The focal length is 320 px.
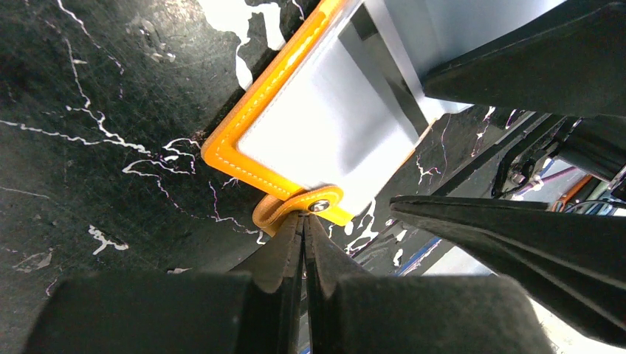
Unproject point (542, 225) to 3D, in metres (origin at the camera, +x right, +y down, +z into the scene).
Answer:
(0.058, 0.011, 0.078)

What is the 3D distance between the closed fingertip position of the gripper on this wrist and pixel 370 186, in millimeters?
39

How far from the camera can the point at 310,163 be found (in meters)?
0.128

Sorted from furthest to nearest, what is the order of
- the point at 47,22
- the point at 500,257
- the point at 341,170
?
the point at 341,170 → the point at 500,257 → the point at 47,22

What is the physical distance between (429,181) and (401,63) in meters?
0.119

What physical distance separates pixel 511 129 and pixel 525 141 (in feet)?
0.159

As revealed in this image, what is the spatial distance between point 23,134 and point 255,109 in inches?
2.28

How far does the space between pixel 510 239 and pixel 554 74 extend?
66mm

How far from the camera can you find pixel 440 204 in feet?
0.353

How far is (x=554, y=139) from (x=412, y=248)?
185 millimetres

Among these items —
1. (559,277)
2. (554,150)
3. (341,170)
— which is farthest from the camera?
(554,150)

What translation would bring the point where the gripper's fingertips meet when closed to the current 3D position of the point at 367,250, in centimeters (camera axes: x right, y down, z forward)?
(4.7, 3.4, 8.6)

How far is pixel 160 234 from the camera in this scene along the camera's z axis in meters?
0.113

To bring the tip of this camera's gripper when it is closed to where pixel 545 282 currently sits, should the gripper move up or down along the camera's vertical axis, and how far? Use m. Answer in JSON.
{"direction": "down", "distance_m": 0.017}

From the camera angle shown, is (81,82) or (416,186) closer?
(81,82)

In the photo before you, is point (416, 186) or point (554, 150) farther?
point (554, 150)

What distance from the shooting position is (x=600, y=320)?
9.9cm

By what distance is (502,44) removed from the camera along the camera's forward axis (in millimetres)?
110

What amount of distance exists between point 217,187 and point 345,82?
5.9 cm

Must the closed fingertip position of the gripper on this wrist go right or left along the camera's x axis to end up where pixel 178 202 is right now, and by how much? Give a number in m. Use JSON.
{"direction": "left", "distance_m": 0.042}

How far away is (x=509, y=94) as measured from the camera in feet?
0.411

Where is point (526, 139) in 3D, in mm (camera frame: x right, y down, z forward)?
(199, -37, 287)

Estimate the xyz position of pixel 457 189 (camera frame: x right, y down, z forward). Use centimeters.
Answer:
(12.4, 0.8, 26.4)

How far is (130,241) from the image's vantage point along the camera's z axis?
107 mm

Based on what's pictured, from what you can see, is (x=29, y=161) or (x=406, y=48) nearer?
(x=29, y=161)

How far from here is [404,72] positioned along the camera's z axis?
12.6cm

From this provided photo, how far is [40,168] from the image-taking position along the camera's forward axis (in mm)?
79
